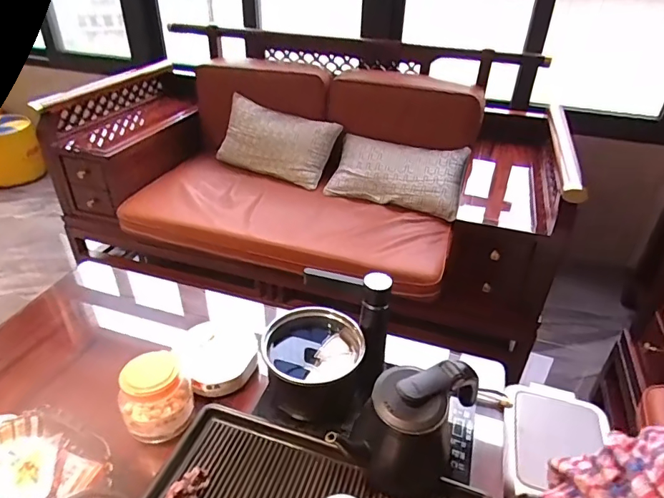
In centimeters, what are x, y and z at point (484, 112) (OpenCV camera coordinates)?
(55.9, -50.1, 168.8)

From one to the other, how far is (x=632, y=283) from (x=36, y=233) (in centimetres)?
254.5

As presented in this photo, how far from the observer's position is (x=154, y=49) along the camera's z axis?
2097 mm

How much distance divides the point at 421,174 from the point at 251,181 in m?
0.609

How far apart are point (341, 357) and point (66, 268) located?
1860 mm

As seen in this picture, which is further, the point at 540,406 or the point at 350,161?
the point at 350,161

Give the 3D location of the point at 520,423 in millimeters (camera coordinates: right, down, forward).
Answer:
(387, 358, 942)

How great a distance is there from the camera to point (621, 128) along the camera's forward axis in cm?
176.1

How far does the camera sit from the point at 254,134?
1663mm

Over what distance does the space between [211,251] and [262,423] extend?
2.770ft

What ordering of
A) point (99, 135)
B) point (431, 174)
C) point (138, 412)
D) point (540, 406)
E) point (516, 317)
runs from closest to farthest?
point (138, 412) < point (540, 406) < point (516, 317) < point (431, 174) < point (99, 135)

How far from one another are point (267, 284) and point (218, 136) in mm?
659

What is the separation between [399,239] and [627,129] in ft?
3.453

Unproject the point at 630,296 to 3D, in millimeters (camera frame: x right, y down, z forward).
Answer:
(1128, 180, 1733)

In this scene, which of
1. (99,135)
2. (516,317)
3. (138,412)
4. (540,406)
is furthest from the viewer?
(99,135)

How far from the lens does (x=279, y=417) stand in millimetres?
763

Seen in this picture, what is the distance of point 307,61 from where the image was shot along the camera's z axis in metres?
1.728

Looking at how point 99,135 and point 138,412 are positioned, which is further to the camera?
point 99,135

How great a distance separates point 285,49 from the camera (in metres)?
1.752

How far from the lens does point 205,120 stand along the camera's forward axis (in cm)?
182.9

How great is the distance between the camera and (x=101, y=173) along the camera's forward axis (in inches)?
60.90

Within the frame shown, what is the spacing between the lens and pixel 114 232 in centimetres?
166.1

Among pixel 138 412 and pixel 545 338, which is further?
pixel 545 338
